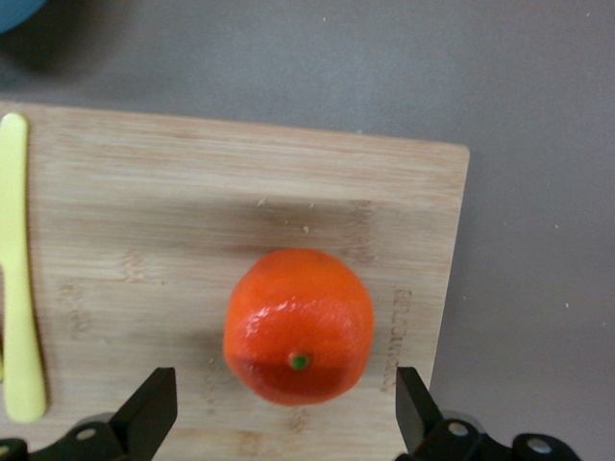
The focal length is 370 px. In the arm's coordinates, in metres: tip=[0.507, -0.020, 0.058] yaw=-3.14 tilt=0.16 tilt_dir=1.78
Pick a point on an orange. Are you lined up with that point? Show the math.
Orange: pixel (300, 326)
Going straight down, the gripper lands at: (287, 375)
Gap right in the image: about 0.007 m
Gap up in the image: about 0.024 m
Image right, in the arm's axes = (cos(yaw), sin(yaw)) = (cos(-3.14), sin(-3.14)) = (-1.000, -0.002)
Image up, in the arm's axes = (-sin(yaw), cos(yaw)) = (0.002, -1.000)
Move = gap right * image right + gap up * image up = 0.007 * (-1.000, -0.002) + 0.024 * (0.002, -1.000) = (-0.007, -0.024) m
New position = tip + move = (0.507, -0.020) + (-0.007, -0.024) = (0.500, -0.044) m
Distance to move = sqrt((-0.007)^2 + (-0.024)^2) = 0.025 m
Lined up (within 0.02 m)? 0.025 >= 0.02, so no
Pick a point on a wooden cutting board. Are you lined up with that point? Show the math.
Wooden cutting board: pixel (155, 208)
Going straight down, the gripper lands at: (287, 375)
Gap right in the image: about -0.069 m
Gap up in the image: about 0.067 m
Image right, in the arm's axes = (cos(yaw), sin(yaw)) = (cos(-3.14), sin(-3.14)) = (-1.000, -0.002)
Image up, in the arm's axes = (-sin(yaw), cos(yaw)) = (0.002, -1.000)
Move = gap right * image right + gap up * image up = -0.069 * (-1.000, -0.002) + 0.067 * (0.002, -1.000) = (0.069, -0.067) m
New position = tip + move = (0.507, -0.020) + (0.069, -0.067) = (0.576, -0.087) m
Distance to move = sqrt(0.069^2 + (-0.067)^2) = 0.096 m
Lined up (within 0.02 m)? 0.096 >= 0.02, so no
